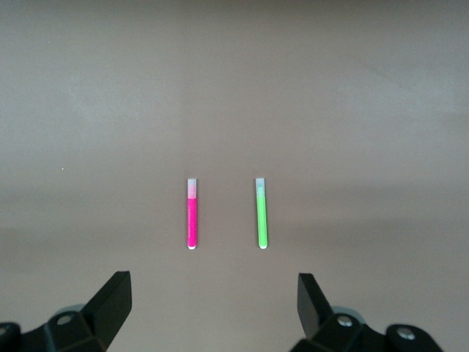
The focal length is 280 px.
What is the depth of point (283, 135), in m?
0.510
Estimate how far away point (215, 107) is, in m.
0.504
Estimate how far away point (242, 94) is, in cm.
50.1
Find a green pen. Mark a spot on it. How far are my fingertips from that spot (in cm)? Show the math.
Where the fingertips would meet: at (217, 280), depth ≈ 16.4 cm
Green pen: at (259, 181), depth ≈ 51.8 cm
Forward = object depth - fingertip depth = 51.8 - 16.4 = 35.4 cm
Right of the fingertips ≈ 5.3 cm
Down from the fingertips ≈ -5.2 cm
Total distance = sqrt(forward^2 + right^2 + down^2) = sqrt(35.4^2 + 5.3^2 + (-5.2)^2) = 36.2 cm
